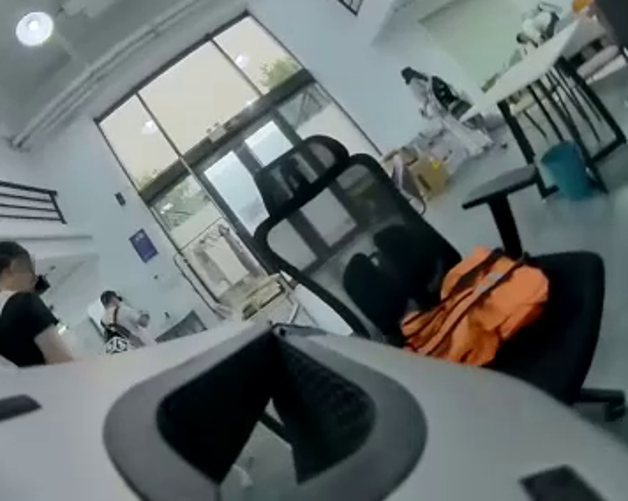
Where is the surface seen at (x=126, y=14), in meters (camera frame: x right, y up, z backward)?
(-3.278, 4.078, -2.803)

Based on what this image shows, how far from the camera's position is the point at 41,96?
290.5 cm

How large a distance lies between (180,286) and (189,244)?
66.6 centimetres

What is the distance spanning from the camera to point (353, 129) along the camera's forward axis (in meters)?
4.114

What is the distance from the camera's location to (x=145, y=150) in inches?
146.89

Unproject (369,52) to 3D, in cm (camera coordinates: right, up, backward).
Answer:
(106.5, 328.1, -373.4)

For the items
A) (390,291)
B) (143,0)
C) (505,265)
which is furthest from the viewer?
(143,0)

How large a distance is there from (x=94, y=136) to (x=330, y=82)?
427.1cm

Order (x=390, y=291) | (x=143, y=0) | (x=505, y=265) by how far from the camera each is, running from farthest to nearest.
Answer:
(x=143, y=0) > (x=390, y=291) > (x=505, y=265)

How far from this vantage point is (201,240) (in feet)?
12.381

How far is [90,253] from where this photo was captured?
336.6 cm

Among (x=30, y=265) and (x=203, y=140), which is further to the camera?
(x=203, y=140)

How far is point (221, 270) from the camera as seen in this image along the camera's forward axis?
3892 millimetres

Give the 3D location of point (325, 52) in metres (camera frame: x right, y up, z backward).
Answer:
(0.296, 3.286, -3.709)

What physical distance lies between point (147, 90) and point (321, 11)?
140.14 inches

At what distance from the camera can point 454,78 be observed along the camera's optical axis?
3.910 meters

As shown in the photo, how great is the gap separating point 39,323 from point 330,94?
4.459 m

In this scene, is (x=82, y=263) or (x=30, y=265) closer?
(x=30, y=265)

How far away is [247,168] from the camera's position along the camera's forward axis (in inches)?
156.87

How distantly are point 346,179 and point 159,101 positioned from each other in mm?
4574

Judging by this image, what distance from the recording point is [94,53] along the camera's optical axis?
283.8 centimetres

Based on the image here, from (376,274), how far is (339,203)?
0.857 ft

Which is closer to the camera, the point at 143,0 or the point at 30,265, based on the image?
the point at 30,265
